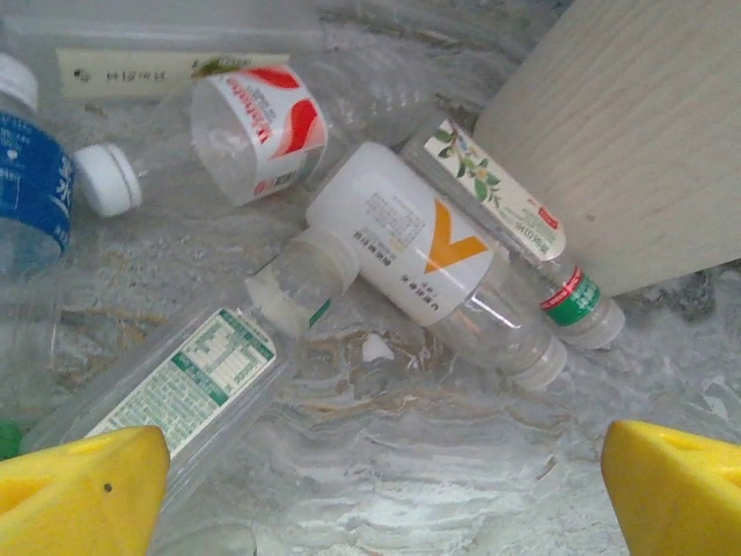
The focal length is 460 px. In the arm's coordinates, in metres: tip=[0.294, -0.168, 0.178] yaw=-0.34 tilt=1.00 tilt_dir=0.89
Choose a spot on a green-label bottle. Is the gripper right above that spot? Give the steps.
Green-label bottle: at (198, 375)
Where the gripper would land: (230, 484)
Offset right in the picture ~ -0.028 m
Offset up in the picture ~ 0.036 m
Picture right, in the arm's axes = (cos(yaw), sin(yaw)) = (cos(-0.34), sin(-0.34)) = (0.943, -0.333)
Picture up, in the arm's axes = (-sin(yaw), cos(yaw)) = (0.333, 0.943)
Move = offset right * picture right + offset up * picture up = -0.028 * (0.943, -0.333) + 0.036 * (0.333, 0.943) = (-0.014, 0.043) m
Target = tip + move = (0.294, -0.168) + (-0.014, 0.043) = (0.280, -0.125) m
Distance to move = sqrt((-0.014)**2 + 0.043**2) = 0.045 m
Lined up (within 0.02 m)? 0.045 >= 0.02, so no
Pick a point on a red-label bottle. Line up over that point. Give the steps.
Red-label bottle: at (249, 132)
Where the gripper would land: (230, 484)
Offset right in the picture ~ -0.026 m, ignoring height (the point only appears right of the landing spot because of the viewpoint)
Offset up in the picture ~ 0.157 m
Picture right, in the arm's axes = (cos(yaw), sin(yaw)) = (cos(-0.34), sin(-0.34)) = (0.943, -0.333)
Picture up, in the arm's axes = (-sin(yaw), cos(yaw)) = (0.333, 0.943)
Move = offset right * picture right + offset up * picture up = -0.026 * (0.943, -0.333) + 0.157 * (0.333, 0.943) = (0.028, 0.157) m
Target = tip + move = (0.294, -0.168) + (0.028, 0.157) = (0.322, -0.011) m
Distance to move = sqrt(0.028**2 + 0.157**2) = 0.159 m
Lined up to begin with (within 0.02 m)? 0.159 >= 0.02, so no
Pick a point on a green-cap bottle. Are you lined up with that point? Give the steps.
Green-cap bottle: at (521, 221)
Where the gripper would land: (230, 484)
Offset right in the picture ~ 0.152 m
Offset up in the picture ~ 0.159 m
Picture right, in the arm's axes = (cos(yaw), sin(yaw)) = (cos(-0.34), sin(-0.34)) = (0.943, -0.333)
Picture up, in the arm's axes = (-sin(yaw), cos(yaw)) = (0.333, 0.943)
Move = offset right * picture right + offset up * picture up = 0.152 * (0.943, -0.333) + 0.159 * (0.333, 0.943) = (0.196, 0.099) m
Target = tip + move = (0.294, -0.168) + (0.196, 0.099) = (0.490, -0.069) m
Distance to move = sqrt(0.196**2 + 0.099**2) = 0.220 m
Lined up (within 0.02 m)? 0.220 >= 0.02, so no
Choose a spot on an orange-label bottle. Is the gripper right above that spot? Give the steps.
Orange-label bottle: at (405, 248)
Where the gripper would land: (230, 484)
Offset right in the picture ~ 0.066 m
Offset up in the picture ~ 0.118 m
Picture right, in the arm's axes = (cos(yaw), sin(yaw)) = (cos(-0.34), sin(-0.34)) = (0.943, -0.333)
Picture up, in the arm's axes = (-sin(yaw), cos(yaw)) = (0.333, 0.943)
Move = offset right * picture right + offset up * picture up = 0.066 * (0.943, -0.333) + 0.118 * (0.333, 0.943) = (0.102, 0.089) m
Target = tip + move = (0.294, -0.168) + (0.102, 0.089) = (0.396, -0.079) m
Distance to move = sqrt(0.102**2 + 0.089**2) = 0.135 m
Lined up (within 0.02 m)? 0.135 >= 0.02, so no
